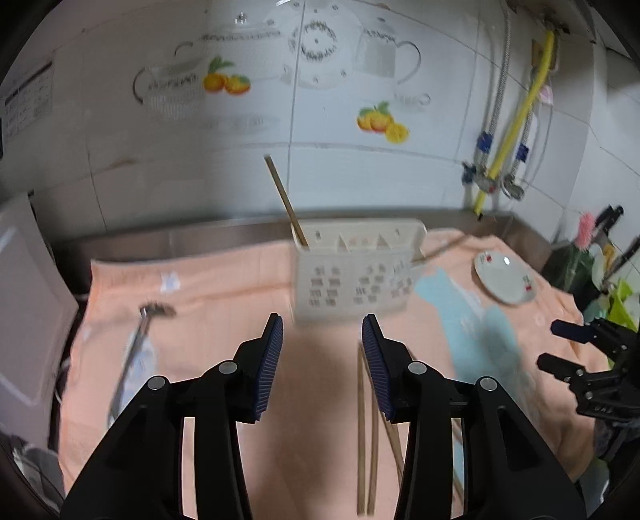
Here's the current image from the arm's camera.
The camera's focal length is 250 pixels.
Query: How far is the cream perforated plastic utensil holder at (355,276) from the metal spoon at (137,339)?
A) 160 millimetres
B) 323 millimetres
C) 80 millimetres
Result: B
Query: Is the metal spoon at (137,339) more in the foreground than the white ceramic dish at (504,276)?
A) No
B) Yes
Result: B
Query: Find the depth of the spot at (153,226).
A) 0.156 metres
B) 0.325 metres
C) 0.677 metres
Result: B
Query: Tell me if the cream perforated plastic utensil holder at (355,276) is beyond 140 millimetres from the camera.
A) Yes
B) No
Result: A
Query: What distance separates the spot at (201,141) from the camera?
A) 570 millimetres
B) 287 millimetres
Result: B
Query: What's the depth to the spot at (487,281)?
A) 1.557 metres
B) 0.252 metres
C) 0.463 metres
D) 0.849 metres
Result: C
